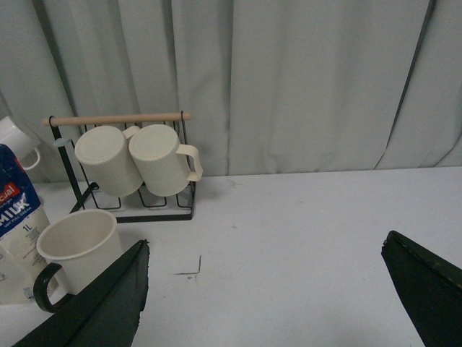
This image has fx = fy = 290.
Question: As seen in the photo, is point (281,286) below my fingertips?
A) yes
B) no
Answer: A

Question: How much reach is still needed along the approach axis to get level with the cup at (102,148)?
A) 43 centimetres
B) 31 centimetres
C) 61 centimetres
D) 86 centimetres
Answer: B

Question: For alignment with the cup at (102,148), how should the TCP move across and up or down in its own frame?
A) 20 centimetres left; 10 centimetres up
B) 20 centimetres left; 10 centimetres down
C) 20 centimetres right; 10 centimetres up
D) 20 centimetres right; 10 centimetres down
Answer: B

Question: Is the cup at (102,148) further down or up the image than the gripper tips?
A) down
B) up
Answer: B

